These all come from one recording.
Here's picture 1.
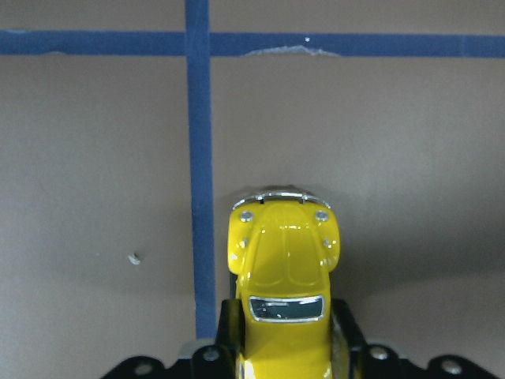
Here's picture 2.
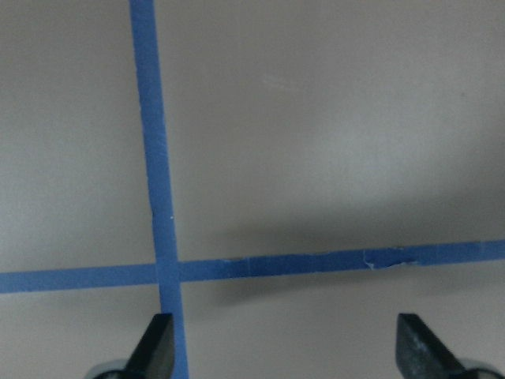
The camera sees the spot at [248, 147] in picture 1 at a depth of 6.6 inches.
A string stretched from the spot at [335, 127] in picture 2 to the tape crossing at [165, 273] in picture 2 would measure 4.1 inches.
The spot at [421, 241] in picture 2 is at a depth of 6.9 inches.
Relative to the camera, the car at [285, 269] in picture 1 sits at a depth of 5.7 inches.
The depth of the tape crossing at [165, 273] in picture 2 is 6.7 inches.
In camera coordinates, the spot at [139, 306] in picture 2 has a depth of 6.8 inches.
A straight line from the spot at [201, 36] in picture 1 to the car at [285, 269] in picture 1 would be 4.1 inches long.
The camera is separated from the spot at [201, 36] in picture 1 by 6.2 inches.
